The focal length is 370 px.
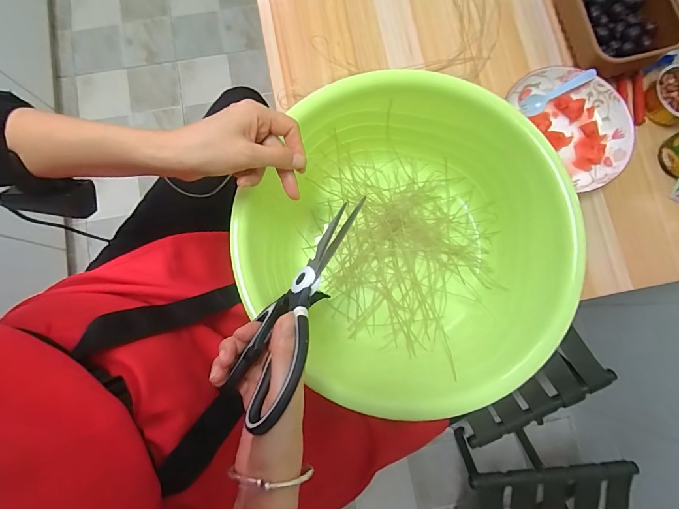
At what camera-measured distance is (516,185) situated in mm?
436

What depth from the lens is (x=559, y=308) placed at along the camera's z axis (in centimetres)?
38.3

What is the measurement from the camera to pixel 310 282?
28.5 cm

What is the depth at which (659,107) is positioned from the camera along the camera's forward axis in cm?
51.6

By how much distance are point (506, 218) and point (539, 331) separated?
0.146m

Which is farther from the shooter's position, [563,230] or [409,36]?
[409,36]

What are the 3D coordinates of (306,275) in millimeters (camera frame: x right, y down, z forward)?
(-26, 17, 289)

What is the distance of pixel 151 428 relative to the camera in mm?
303

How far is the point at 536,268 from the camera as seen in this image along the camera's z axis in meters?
0.421

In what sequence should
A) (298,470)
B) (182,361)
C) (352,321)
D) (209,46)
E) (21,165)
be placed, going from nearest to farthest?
1. (298,470)
2. (21,165)
3. (182,361)
4. (352,321)
5. (209,46)

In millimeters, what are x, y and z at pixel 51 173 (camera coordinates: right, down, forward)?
(-222, -63, 285)

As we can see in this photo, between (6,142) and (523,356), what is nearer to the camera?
(6,142)

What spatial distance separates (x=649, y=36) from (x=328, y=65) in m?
0.449

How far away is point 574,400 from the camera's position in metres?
0.659

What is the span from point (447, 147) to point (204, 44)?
0.966m

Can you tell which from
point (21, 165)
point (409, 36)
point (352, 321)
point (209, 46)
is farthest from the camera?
point (209, 46)

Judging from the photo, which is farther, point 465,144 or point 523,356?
point 465,144

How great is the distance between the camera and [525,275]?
0.432 metres

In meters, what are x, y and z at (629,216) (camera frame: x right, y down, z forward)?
(0.424, -0.056, 0.540)

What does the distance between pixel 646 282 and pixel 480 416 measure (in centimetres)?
34.7

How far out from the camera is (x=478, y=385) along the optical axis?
37.5 centimetres

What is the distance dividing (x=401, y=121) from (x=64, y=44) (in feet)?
4.059
